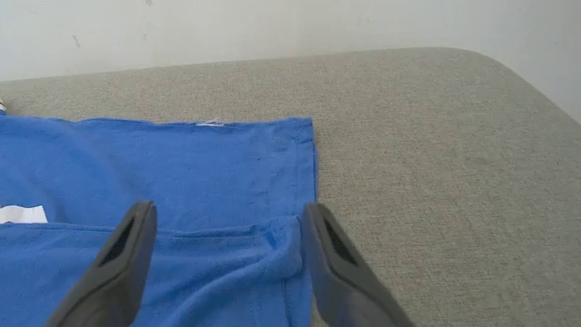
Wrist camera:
[request] What's the 3D distance the point at <555, 114> to the point at <10, 155>?
(A) 1.043 metres (B) 0.491 metres
[reply] B
[request] Which object, the point at <555, 114> or the point at <18, 147>, has more distance to the camera?
(A) the point at <18, 147> (B) the point at <555, 114>
[reply] B
[request] Could you check if the point at <10, 155> is closer to the camera than 0.18 metres?
(A) Yes (B) No
[reply] B
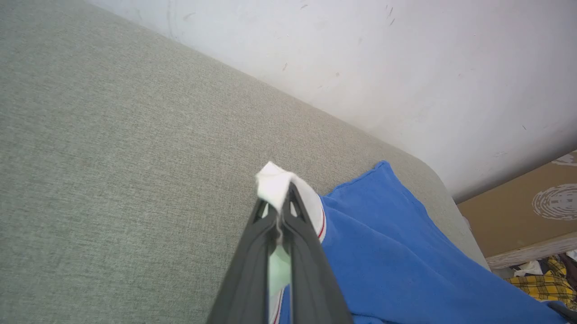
[request] What's the 3D distance the point at <531, 112> to the point at <166, 41>?
(A) 0.692 metres (B) 0.318 metres (C) 1.021 metres (D) 0.469 metres
[reply] C
[request] Which object, the point at <135, 88> or the point at <47, 158>, has more distance to the camera?
(A) the point at <135, 88> (B) the point at <47, 158>
[reply] A
[request] Could you check if the point at <437, 215> is closer to the camera than 0.9 metres?
(A) Yes (B) No
[reply] A
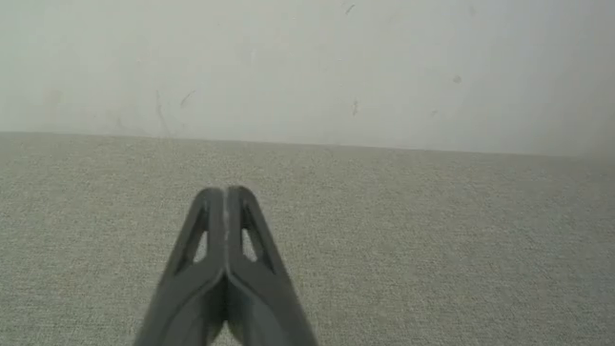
[request] What's the 3D distance the point at <358, 229> to the point at <453, 34>?
(A) 0.229 metres (B) 0.351 metres (C) 0.150 metres (D) 0.537 metres
[reply] B
[request] Which object, the point at <407, 252> or the point at <453, 34>, has more distance to the camera?
(A) the point at <453, 34> (B) the point at <407, 252>
[reply] A
[request] Could you check if the point at <342, 194> is closer to the camera than 0.21 metres?
(A) No (B) Yes
[reply] A
